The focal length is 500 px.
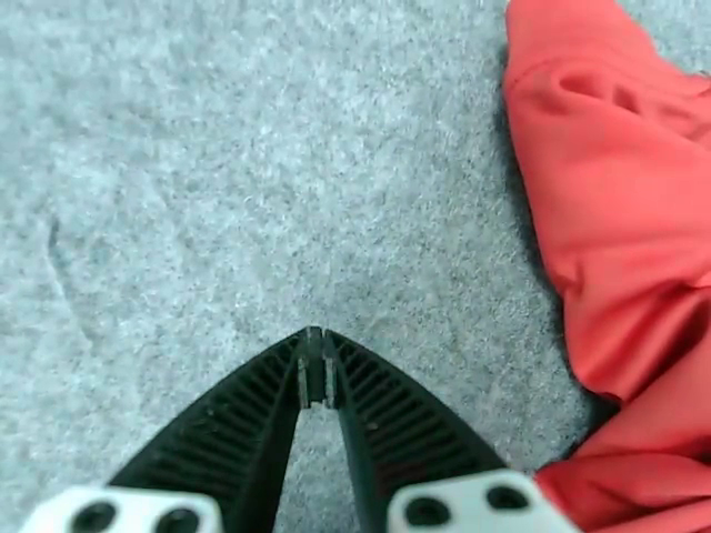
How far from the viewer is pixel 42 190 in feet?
0.483

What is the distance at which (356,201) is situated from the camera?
6.59 inches

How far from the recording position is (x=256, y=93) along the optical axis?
0.518 feet

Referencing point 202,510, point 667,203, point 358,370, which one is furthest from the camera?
point 667,203

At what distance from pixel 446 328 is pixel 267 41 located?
0.112 metres

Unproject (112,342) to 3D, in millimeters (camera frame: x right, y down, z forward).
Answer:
(-70, 25, 154)

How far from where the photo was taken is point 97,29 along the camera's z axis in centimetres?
14.7

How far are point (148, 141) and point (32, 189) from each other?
35 millimetres

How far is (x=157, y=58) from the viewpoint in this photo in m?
0.151

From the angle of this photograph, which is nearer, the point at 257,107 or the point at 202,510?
the point at 202,510

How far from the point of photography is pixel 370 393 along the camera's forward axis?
0.342 feet

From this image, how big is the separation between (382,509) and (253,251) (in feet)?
0.327

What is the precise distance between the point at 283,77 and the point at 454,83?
0.058m

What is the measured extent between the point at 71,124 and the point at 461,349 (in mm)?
144

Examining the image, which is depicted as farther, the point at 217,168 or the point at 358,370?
the point at 217,168

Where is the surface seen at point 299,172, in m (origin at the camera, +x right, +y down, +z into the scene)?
(-0.014, -0.028, 0.162)

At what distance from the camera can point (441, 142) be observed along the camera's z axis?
17.3cm

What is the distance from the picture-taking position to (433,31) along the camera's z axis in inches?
6.68

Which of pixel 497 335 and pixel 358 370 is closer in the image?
pixel 358 370

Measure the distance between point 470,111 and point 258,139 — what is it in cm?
7.3

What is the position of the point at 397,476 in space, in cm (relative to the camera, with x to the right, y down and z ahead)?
(0.9, 3.5, 8.3)

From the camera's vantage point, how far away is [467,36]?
172mm

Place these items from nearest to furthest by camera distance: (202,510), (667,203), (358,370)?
(202,510), (358,370), (667,203)
